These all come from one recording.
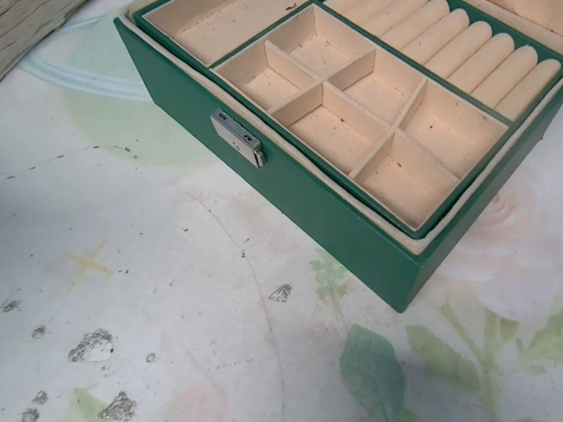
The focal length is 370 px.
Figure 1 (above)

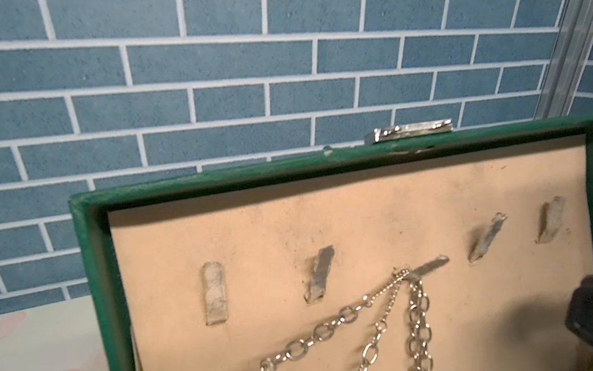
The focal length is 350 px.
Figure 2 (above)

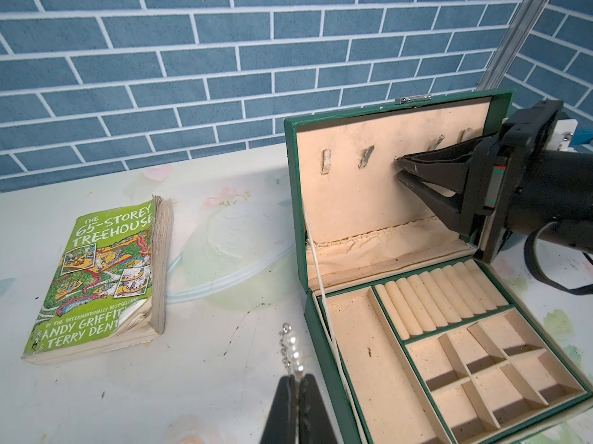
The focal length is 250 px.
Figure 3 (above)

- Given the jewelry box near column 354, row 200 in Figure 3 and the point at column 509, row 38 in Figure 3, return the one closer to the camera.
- Going with the jewelry box near column 354, row 200 in Figure 3.
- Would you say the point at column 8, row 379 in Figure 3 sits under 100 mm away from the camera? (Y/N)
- N
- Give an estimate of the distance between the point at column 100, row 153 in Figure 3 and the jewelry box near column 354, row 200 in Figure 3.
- It's about 491 mm.
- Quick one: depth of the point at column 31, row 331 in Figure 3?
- About 288 mm.
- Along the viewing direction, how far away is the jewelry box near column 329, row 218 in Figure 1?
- Maybe 194 mm.
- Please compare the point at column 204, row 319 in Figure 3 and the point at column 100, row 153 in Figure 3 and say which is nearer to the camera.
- The point at column 204, row 319 in Figure 3 is nearer.
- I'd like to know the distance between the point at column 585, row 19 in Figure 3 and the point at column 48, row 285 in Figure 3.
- Best guess: 1014 mm.
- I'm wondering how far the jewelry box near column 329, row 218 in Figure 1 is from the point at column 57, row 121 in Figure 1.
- Roughly 226 mm.
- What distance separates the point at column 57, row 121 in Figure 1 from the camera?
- 310 mm, roughly.
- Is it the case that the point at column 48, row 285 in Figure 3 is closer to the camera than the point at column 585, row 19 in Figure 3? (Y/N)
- Y
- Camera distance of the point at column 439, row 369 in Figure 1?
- The depth is 181 mm.
